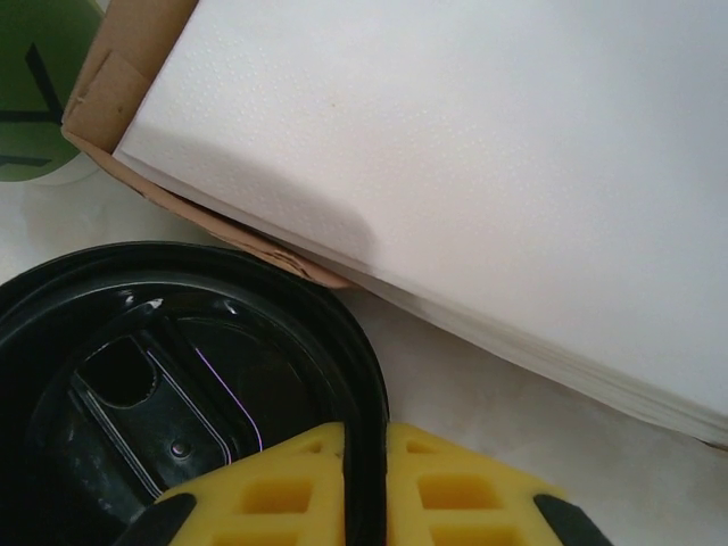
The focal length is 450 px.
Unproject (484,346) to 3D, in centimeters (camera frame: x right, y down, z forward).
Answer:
(2.7, 1.5, 10.1)

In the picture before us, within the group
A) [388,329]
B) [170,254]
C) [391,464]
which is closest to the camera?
[391,464]

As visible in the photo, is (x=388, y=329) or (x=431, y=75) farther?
(x=388, y=329)

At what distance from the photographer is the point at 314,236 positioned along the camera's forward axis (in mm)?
97

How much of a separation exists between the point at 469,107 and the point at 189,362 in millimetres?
89

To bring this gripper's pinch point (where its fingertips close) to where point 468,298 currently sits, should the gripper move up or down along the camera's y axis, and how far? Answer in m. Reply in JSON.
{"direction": "up", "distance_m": 0.031}

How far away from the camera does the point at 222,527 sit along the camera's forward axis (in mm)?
58

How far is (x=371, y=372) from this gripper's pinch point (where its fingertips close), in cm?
1.6

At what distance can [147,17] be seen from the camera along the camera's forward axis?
0.097m

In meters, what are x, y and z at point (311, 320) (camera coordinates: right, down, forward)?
(-0.011, 0.009, 0.096)

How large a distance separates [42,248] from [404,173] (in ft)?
0.428

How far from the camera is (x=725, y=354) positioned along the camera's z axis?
8.4 cm

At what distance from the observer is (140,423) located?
0.360 ft

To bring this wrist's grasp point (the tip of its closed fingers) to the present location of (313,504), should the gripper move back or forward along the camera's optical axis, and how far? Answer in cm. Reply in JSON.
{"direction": "back", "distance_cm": 3.1}

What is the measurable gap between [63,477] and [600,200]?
5.35 inches

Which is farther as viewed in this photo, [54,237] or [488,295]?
[54,237]

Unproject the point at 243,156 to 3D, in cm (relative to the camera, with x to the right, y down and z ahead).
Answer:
(-2.7, -2.7, 9.9)

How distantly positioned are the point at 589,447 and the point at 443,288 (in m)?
0.072

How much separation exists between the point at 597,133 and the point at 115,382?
125 mm

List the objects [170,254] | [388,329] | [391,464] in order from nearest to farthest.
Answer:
[391,464] → [170,254] → [388,329]

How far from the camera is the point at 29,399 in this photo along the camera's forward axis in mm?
101

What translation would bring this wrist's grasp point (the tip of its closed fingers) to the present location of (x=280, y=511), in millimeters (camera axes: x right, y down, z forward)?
(-14, 2, -23)

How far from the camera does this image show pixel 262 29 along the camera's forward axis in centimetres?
10.3

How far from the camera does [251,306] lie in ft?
0.316

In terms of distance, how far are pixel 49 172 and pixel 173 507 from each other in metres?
0.122

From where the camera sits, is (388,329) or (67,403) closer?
(67,403)

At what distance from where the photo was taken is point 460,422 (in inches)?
5.11
